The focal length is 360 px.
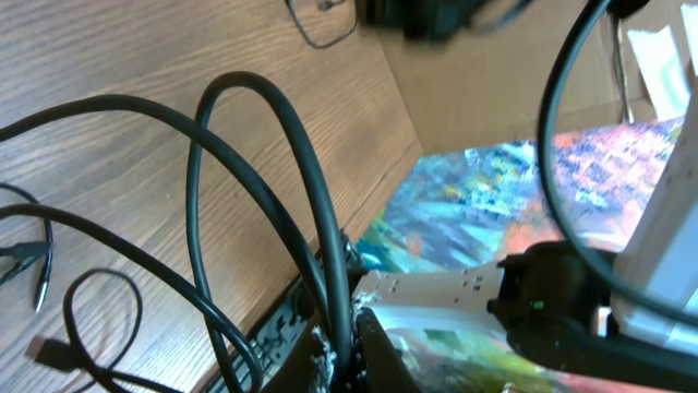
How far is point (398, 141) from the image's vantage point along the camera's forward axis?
869 mm

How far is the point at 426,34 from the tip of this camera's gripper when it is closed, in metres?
0.083

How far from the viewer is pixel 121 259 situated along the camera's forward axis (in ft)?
1.328

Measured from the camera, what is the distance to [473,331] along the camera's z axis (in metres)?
0.317

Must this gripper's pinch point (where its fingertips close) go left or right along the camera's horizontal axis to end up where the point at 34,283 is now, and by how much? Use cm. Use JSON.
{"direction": "left", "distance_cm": 31.1}

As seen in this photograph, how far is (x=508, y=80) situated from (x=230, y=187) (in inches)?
23.95

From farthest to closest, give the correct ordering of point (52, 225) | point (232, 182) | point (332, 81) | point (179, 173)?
point (332, 81), point (232, 182), point (179, 173), point (52, 225)

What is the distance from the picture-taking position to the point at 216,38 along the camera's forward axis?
518 millimetres

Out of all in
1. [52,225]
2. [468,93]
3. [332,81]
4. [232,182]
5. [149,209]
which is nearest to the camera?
[52,225]

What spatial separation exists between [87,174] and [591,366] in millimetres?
505

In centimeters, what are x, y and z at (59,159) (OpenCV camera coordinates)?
(-30.6, -3.9, 36.9)

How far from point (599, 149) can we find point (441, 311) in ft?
2.117

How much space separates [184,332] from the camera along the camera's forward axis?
0.451 m

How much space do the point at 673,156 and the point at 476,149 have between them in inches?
29.04

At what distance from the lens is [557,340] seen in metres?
0.254

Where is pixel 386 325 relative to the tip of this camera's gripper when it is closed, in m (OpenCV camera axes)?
(0.042, 0.110, 0.301)

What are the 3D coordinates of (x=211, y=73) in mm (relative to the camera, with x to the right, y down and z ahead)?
(-200, -177, 508)

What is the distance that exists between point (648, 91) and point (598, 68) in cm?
9.4

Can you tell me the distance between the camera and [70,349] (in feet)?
1.186

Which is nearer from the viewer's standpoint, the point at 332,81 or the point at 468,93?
the point at 332,81

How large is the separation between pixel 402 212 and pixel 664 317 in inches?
37.25

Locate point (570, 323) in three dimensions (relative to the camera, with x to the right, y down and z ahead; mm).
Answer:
(160, 92, 255)

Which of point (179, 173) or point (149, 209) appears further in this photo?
point (179, 173)

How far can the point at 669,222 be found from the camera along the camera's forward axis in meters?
0.183

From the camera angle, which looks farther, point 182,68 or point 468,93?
point 468,93

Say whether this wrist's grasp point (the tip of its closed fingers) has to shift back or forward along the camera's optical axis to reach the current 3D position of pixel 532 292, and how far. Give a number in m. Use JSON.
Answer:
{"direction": "forward", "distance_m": 0.189}

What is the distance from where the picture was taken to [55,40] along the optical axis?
1.231 feet
